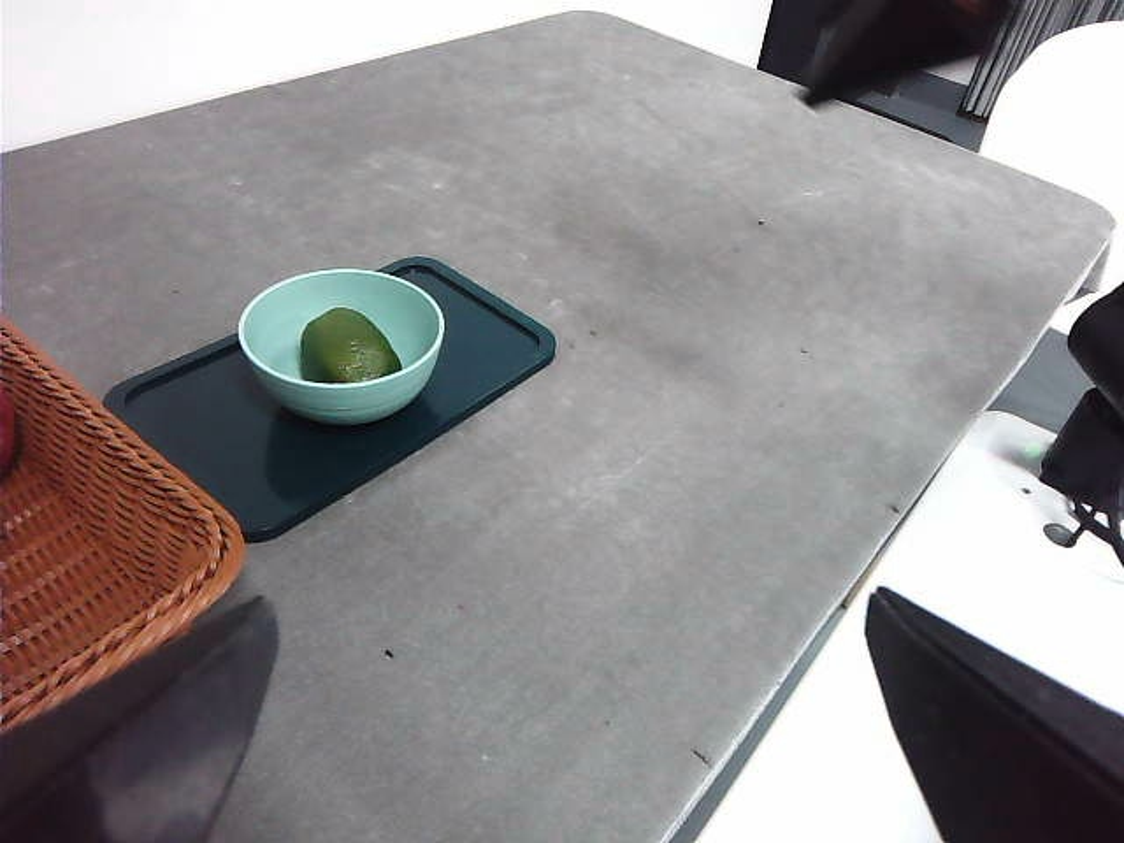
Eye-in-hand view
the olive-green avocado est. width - 0.054 metres
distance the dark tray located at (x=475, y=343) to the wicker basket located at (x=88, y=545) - 0.274 metres
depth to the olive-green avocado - 0.495 metres
